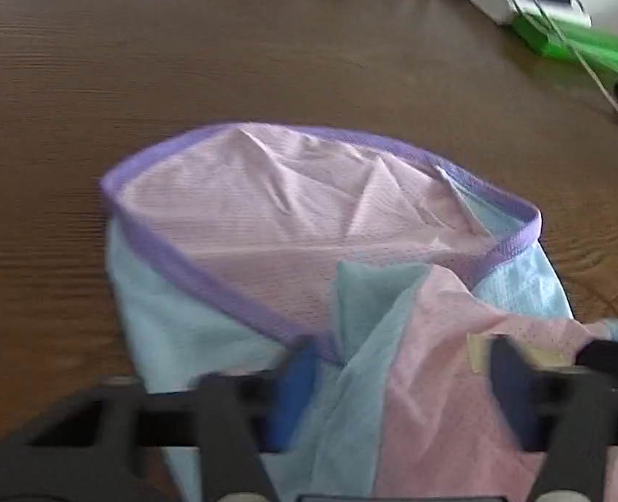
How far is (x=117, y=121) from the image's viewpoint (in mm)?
275

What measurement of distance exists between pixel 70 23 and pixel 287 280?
9.87 inches

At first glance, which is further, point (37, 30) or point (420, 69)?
point (420, 69)

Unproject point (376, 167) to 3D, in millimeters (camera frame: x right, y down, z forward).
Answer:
(36, -45, 296)

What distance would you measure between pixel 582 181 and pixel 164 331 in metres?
0.293

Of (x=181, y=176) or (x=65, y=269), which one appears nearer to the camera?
(x=65, y=269)

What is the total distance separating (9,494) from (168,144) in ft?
0.742

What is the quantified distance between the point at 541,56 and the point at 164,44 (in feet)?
1.201

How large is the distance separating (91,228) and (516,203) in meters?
0.220

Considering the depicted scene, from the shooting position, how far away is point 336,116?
0.323m

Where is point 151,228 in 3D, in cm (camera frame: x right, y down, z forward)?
(-6.6, -0.9, 22.4)

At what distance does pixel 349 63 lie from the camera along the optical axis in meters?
0.375

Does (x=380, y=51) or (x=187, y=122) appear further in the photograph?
(x=380, y=51)

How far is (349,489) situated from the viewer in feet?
0.513

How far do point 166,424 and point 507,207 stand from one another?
249 millimetres

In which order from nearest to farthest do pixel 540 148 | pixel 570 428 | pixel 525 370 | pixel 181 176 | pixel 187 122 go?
pixel 570 428 < pixel 525 370 < pixel 181 176 < pixel 187 122 < pixel 540 148

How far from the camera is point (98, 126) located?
0.886 feet

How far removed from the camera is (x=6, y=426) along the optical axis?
0.162 m

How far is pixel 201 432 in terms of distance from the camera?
0.081m

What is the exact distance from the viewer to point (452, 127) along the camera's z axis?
0.347 meters

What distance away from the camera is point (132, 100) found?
290 mm

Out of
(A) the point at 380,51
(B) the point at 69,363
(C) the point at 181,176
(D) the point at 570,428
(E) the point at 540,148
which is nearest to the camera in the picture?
(D) the point at 570,428

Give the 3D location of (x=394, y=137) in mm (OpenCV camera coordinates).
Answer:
(51, -68, 323)
